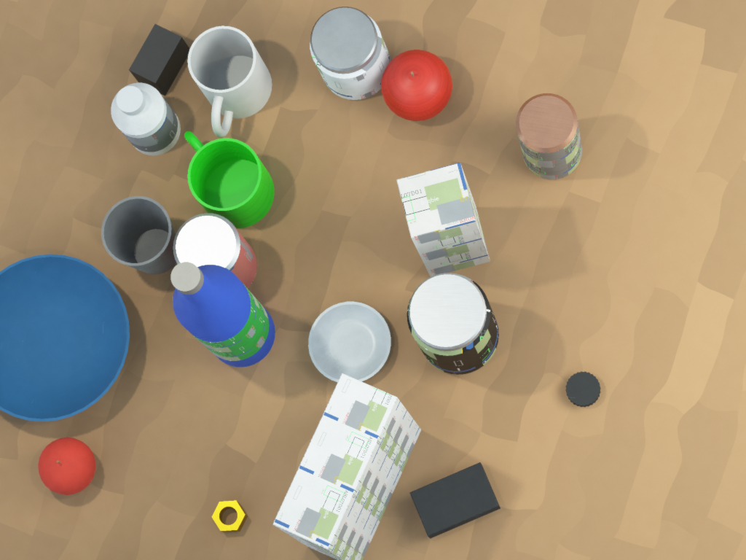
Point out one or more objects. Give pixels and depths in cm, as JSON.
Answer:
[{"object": "box", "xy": [454, 500], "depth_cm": 248.1}, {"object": "block", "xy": [159, 59], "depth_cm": 260.6}]

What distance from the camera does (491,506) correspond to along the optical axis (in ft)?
8.119

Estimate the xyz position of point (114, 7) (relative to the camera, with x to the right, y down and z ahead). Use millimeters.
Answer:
(-301, -316, 2681)

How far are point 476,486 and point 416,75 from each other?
45.5 cm

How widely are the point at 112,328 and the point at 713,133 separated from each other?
2.308ft

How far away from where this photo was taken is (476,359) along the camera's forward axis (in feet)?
8.140

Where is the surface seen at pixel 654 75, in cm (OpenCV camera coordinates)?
(31.5, -22.8, 257.9)

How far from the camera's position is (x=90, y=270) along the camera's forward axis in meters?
2.568

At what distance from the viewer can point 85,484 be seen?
99.59 inches

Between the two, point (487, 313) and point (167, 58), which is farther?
point (167, 58)

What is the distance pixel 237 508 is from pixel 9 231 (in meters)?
0.423

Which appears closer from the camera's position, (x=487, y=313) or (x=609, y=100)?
(x=487, y=313)

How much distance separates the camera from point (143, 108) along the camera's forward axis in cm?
253.2

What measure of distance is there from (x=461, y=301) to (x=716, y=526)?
36.9cm

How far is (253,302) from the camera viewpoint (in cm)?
244.5

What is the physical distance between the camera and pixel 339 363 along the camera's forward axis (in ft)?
8.373

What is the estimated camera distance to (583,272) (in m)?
2.542

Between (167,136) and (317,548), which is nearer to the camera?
(317,548)
